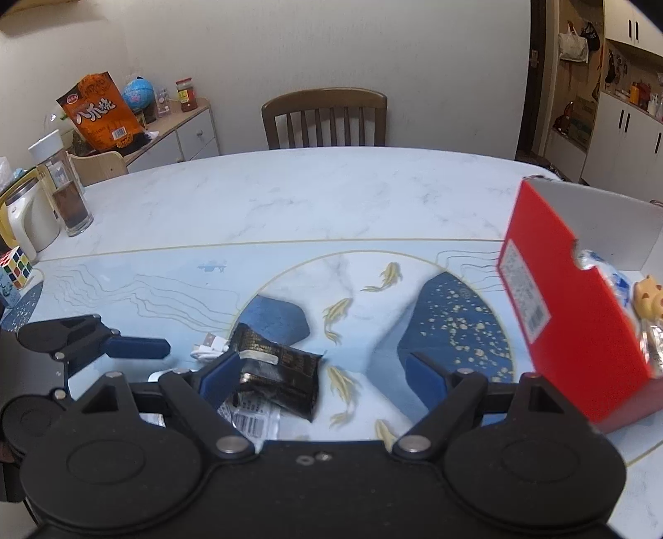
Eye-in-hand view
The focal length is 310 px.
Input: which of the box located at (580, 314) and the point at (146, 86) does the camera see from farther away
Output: The point at (146, 86)
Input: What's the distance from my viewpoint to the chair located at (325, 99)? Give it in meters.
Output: 0.968 m
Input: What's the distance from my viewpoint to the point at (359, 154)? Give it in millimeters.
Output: 535 mm
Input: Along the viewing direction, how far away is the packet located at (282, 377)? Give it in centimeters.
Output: 19.6 cm
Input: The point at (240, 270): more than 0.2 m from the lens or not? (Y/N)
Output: Y
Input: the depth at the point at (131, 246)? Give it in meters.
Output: 0.383 m
